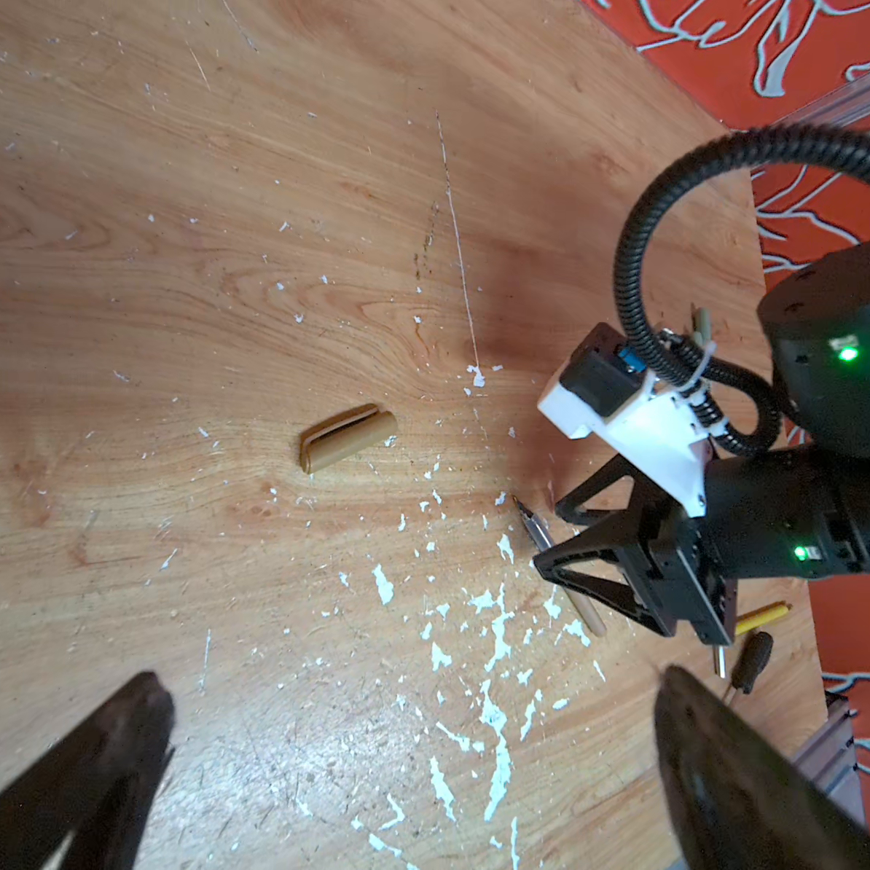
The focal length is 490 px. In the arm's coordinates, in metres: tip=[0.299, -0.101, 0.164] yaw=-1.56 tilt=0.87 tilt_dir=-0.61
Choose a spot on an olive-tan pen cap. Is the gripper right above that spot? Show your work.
Olive-tan pen cap: at (346, 448)
Spot straight below the gripper: (202, 601)
Gap right in the image ≈ 0.065 m
Gap up in the image ≈ 0.067 m
Image right, in the arm's axes = (cos(yaw), sin(yaw)) = (cos(-1.56), sin(-1.56)) = (0.011, -1.000)
Image up, in the arm's axes = (-sin(yaw), cos(yaw)) = (1.000, 0.011)
Move = gap right × image right + gap up × image up = 0.065 × (0.011, -1.000) + 0.067 × (1.000, 0.011) = (0.068, -0.064) m
New position = tip + move = (0.299, -0.101) + (0.068, -0.064) = (0.367, -0.165) m
Distance to move = √(0.068² + (-0.064)²) = 0.093 m
Lined up (within 0.02 m)? 0.093 ≥ 0.02, so no
